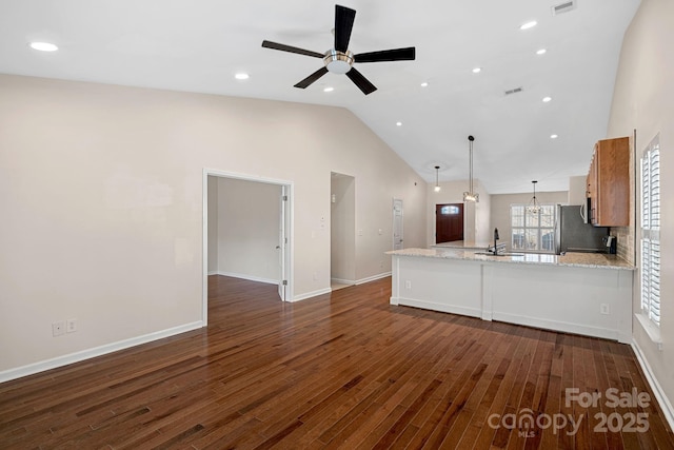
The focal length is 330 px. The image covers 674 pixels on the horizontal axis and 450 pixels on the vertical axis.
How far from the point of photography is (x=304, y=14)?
2.80 metres

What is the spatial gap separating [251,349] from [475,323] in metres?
2.85

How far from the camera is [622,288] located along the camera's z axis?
144 inches

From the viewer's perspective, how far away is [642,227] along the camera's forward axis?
296 cm

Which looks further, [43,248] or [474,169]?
[474,169]

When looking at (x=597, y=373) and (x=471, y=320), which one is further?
(x=471, y=320)

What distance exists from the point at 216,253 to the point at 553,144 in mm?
8068

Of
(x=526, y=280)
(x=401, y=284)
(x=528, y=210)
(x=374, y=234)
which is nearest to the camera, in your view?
(x=526, y=280)

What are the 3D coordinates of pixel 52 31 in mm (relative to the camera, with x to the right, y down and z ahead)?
(-2004, -1363, 2348)

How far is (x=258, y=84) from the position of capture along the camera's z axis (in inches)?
168

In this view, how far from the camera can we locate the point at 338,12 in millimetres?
2336

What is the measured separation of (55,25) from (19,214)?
5.41 ft

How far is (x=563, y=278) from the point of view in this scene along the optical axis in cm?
397

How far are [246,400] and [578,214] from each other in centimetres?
628

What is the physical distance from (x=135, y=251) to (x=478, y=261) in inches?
166

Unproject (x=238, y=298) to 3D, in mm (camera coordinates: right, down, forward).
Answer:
(-1706, 1277, 5781)

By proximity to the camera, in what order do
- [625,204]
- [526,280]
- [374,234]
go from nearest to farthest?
1. [625,204]
2. [526,280]
3. [374,234]

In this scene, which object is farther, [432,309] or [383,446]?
[432,309]

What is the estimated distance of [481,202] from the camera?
10.2 m

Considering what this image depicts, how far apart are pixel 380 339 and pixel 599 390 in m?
1.95

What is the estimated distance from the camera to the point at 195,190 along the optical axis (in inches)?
165

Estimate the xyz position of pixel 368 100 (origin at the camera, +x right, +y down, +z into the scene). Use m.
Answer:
(0.56, -2.25, 6.03)

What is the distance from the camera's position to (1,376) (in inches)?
111
